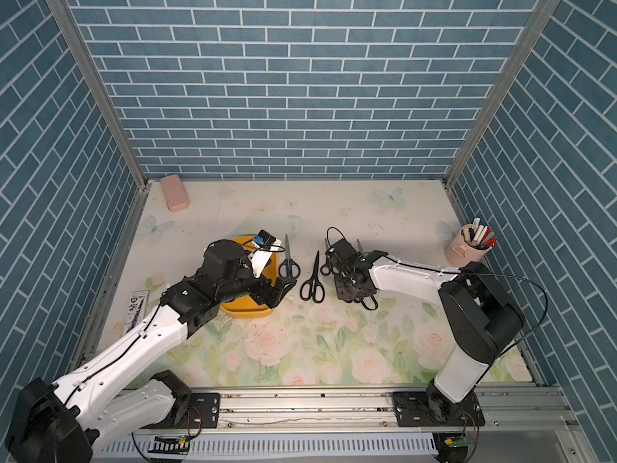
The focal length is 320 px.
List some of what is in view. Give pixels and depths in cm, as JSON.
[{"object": "pink pencil case", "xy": [176, 198], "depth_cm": 116.5}, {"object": "aluminium base rail", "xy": [509, 410], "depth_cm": 77.7}, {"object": "pens in cup", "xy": [478, 235], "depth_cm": 95.7}]
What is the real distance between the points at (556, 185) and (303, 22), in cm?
74.7
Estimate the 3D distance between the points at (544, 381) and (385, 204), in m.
0.650
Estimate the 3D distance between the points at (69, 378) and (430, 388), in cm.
65.6
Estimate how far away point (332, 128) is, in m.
1.091
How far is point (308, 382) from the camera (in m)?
0.796
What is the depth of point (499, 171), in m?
0.993
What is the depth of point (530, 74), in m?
0.876
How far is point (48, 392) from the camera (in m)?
0.407
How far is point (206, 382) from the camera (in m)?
0.797
